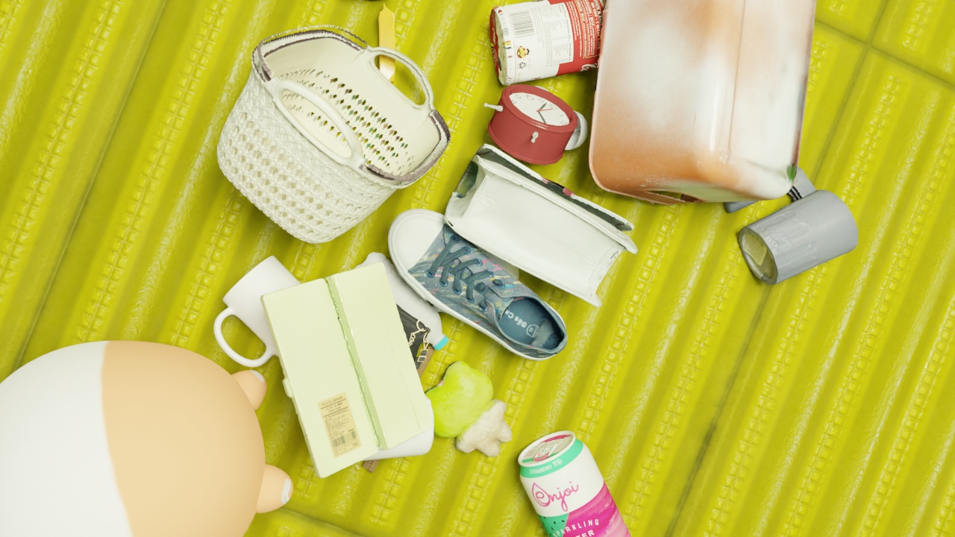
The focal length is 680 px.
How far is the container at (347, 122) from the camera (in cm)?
68.8
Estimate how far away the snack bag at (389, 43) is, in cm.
79.2
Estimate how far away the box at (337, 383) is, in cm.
68.5
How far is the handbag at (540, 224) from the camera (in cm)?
76.2
